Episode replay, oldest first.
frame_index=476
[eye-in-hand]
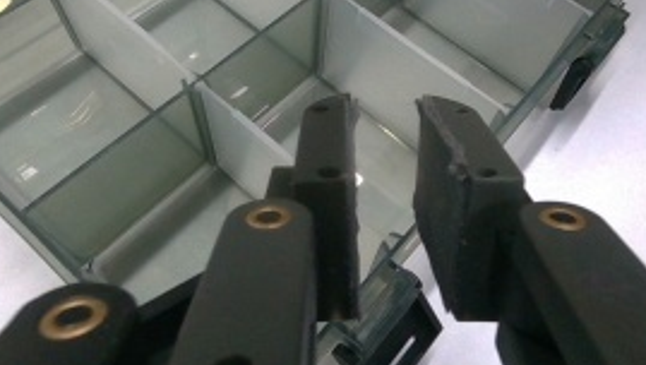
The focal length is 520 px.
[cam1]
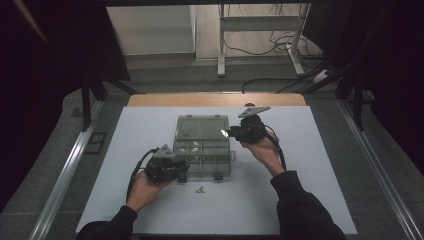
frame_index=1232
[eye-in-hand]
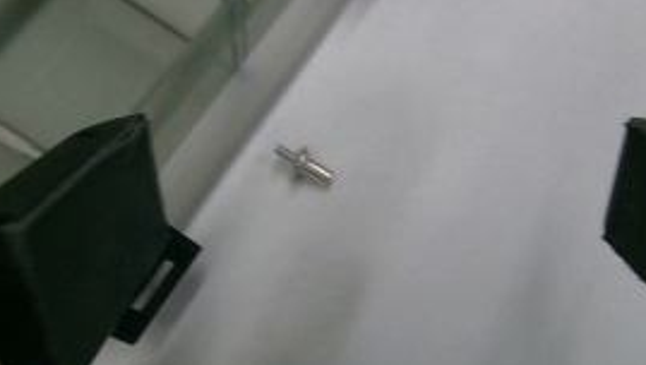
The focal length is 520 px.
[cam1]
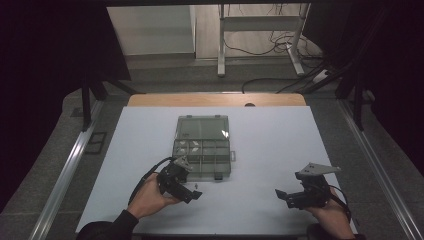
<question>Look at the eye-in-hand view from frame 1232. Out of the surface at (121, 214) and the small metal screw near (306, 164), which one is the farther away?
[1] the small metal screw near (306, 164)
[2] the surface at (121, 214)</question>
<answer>1</answer>
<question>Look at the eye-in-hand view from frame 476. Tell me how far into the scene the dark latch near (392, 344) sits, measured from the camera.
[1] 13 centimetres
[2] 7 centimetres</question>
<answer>1</answer>
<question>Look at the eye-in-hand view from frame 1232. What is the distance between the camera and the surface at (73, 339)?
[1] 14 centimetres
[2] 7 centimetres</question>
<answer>2</answer>
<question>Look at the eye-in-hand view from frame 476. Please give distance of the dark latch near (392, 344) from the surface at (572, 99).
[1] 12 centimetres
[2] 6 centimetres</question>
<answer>1</answer>
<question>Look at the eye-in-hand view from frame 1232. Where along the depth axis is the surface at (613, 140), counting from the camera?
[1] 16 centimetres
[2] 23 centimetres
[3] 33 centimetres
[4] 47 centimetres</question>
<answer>1</answer>
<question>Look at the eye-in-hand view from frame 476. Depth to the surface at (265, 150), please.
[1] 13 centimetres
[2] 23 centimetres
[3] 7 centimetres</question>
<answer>1</answer>
